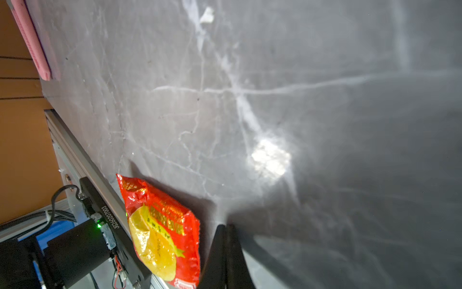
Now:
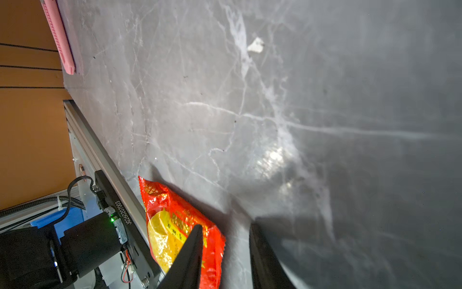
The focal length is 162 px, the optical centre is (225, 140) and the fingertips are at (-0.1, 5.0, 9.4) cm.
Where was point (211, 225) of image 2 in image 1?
[186, 211]
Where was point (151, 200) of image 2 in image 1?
[130, 196]
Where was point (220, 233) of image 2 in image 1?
[195, 218]
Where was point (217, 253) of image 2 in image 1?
[195, 241]
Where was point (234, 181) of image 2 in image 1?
[204, 162]
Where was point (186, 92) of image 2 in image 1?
[152, 78]
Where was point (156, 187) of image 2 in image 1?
[134, 182]
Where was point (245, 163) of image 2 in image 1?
[212, 141]
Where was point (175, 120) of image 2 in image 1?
[145, 109]
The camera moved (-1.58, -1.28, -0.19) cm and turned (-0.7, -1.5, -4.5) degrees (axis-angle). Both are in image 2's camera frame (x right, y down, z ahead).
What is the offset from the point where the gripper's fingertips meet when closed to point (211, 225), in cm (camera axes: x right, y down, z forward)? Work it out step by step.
Match in image 1: (186, 211)
Lens distortion: small
With the camera's turn undone = (186, 211) rotated by (0.7, 1.5, 4.5) degrees = (185, 205)
Disparity in x = 185 − 211 = -26 px
Pixels from centre = 185 − 225 = -40 px
Depth = (focal length × move right − pixels from centre × move ahead) / disparity = (162 × (-1.58) − (-40) × (-0.19)) / (-26) = (-255.96 − 7.6) / (-26) = -263.56 / (-26) = 10.1 cm
Right of the camera ≈ -0.9 cm
Down from the camera ≈ 5.0 cm
From the fingertips = (right, down, depth) − fingertips = (-0.9, 5.0, 10.1) − (-0.1, 5.0, 9.4) = (-0.8, 0.0, 0.7) cm
Between the fingers? maybe
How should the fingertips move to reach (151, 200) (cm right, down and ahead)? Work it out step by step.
Match in image 1: (130, 196)
Lens distortion: small
With the camera's turn undone = (130, 196) rotated by (0.7, 1.5, 4.5) degrees = (132, 186)
Disparity in x = 132 − 151 = -19 px
Pixels from centre = 132 − 225 = -93 px
Depth = (focal length × move right − pixels from centre × move ahead) / disparity = (162 × (-1.58) − (-93) × (-0.19)) / (-19) = (-255.96 − 17.67) / (-19) = -273.63 / (-19) = 14.4 cm
Right of the camera ≈ -6.6 cm
Down from the camera ≈ 5.0 cm
From the fingertips = (right, down, depth) − fingertips = (-6.6, 5.0, 14.4) − (-0.1, 5.0, 9.4) = (-6.5, 0.0, 5.0) cm
Between the fingers? no
